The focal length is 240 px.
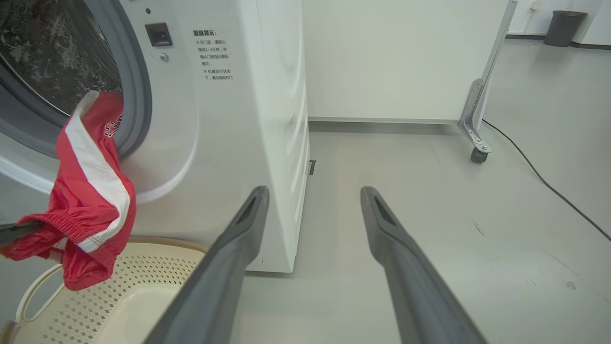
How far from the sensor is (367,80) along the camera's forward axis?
813 mm

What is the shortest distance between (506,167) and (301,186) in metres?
0.707

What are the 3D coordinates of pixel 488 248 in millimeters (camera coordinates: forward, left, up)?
(543, -438, -138)

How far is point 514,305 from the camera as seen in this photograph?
440mm

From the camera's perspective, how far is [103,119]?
331mm

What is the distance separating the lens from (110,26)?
0.226 m

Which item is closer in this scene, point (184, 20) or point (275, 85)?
point (184, 20)

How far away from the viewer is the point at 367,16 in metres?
0.692

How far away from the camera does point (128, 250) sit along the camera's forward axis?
44.6 centimetres

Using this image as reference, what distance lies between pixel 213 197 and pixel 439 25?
32.32 inches

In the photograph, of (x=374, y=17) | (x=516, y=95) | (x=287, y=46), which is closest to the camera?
(x=287, y=46)

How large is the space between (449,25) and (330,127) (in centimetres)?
54.2

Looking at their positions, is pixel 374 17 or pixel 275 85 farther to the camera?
pixel 374 17

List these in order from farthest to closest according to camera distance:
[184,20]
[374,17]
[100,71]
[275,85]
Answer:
[374,17] → [100,71] → [275,85] → [184,20]

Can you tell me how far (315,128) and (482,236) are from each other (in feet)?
2.456

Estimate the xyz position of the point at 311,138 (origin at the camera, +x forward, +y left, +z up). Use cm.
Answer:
(99.4, -2.9, 22.3)

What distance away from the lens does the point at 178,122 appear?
0.957ft

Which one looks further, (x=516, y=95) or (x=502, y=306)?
(x=516, y=95)

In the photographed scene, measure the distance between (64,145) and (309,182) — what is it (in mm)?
582

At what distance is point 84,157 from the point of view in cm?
30.0

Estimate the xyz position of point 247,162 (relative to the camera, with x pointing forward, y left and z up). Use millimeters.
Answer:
(306, 75, 37)

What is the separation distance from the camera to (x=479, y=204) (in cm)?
65.2

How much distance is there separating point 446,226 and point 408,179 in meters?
0.203
